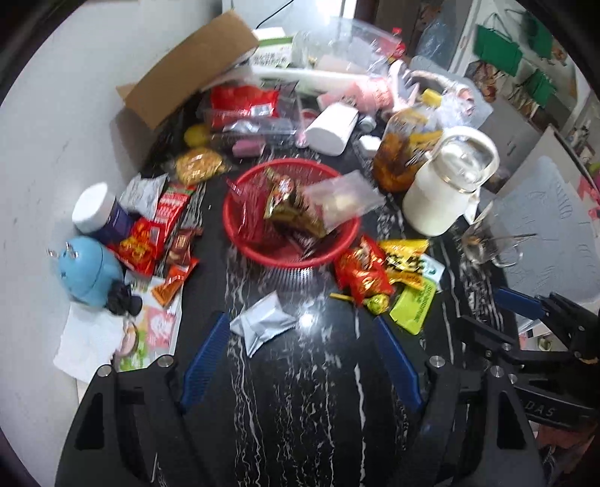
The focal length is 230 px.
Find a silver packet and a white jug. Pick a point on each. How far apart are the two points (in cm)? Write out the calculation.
Silver packet: at (262, 326), depth ~ 24.6 cm
White jug: at (443, 195), depth ~ 27.0 cm
Difference across the image ~ 29.1 cm
Depth difference = 27.0 - 24.6 = 2.4 cm
Distance = sqrt(difference across the image**2 + depth difference**2) = sqrt(29.1**2 + 2.4**2) = 29.2 cm
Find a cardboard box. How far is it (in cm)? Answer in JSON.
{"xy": [187, 71], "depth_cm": 24.1}
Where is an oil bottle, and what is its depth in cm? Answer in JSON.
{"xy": [405, 149], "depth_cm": 30.5}
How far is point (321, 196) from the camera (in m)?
0.276
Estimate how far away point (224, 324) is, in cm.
10.7
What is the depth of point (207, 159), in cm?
37.0
